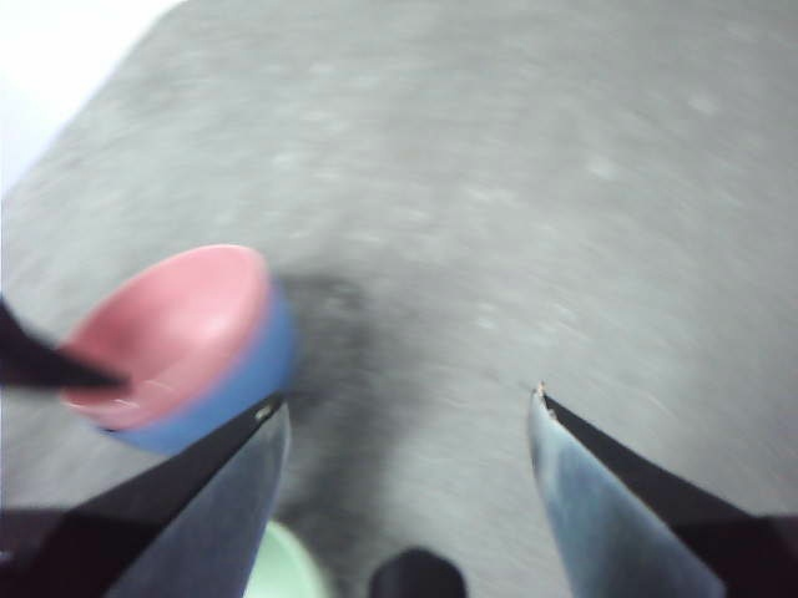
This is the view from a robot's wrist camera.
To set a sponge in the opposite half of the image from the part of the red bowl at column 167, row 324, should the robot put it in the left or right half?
right
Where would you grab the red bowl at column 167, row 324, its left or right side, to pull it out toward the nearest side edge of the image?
left
